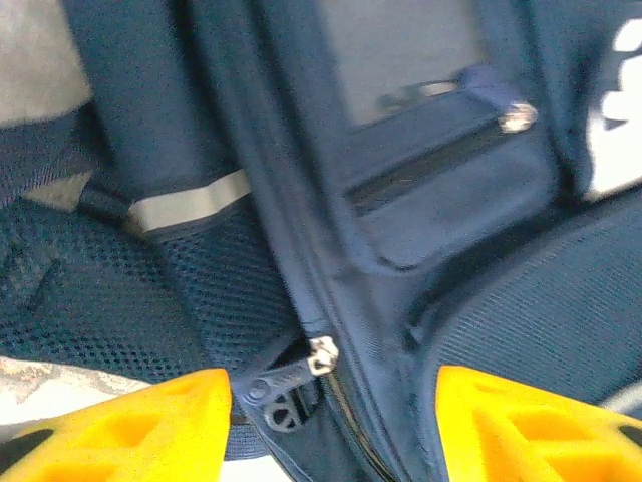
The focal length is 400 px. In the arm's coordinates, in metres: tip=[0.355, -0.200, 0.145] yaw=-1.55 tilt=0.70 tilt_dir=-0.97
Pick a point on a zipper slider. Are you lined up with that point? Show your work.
Zipper slider: at (323, 354)
Where the gripper would land, going straight down: (226, 322)
Gap right in the image: about 0.040 m
Gap up in the image: about -0.019 m
Image right, in the arm's axes = (cos(yaw), sin(yaw)) = (cos(-1.55), sin(-1.55)) = (0.021, -1.000)
Image up, in the arm's axes = (-sin(yaw), cos(yaw)) = (1.000, 0.021)
Move = gap right * image right + gap up * image up = 0.040 * (0.021, -1.000) + (-0.019) * (1.000, 0.021) = (-0.018, -0.040) m
Target = tip + move = (0.355, -0.200) + (-0.018, -0.040) = (0.337, -0.240) m
Distance to move = sqrt((-0.018)^2 + (-0.040)^2) = 0.044 m
Lined up (within 0.02 m)? 0.044 >= 0.02, so no
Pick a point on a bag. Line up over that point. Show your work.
Bag: at (431, 201)
Where the gripper would land, going straight down: (226, 322)
Gap right in the image: about 0.084 m
Gap up in the image: about 0.046 m
Image right, in the arm's axes = (cos(yaw), sin(yaw)) = (cos(-1.55), sin(-1.55)) = (0.021, -1.000)
Image up, in the arm's axes = (-sin(yaw), cos(yaw)) = (1.000, 0.021)
Move = gap right * image right + gap up * image up = 0.084 * (0.021, -1.000) + 0.046 * (1.000, 0.021) = (0.048, -0.083) m
Target = tip + move = (0.355, -0.200) + (0.048, -0.083) = (0.403, -0.283) m
Distance to move = sqrt(0.048^2 + (-0.083)^2) = 0.096 m
Lined up to begin with (within 0.02 m)? 0.096 >= 0.02, so no
